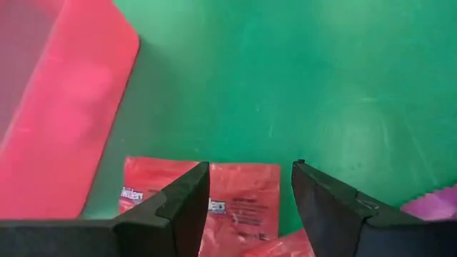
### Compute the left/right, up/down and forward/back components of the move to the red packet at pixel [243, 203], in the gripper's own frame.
left: 0.3 cm, down: 3.0 cm and forward: 1.5 cm

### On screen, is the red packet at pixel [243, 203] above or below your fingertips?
below

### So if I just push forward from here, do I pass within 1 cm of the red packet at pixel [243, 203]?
no

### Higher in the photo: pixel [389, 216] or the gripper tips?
the gripper tips

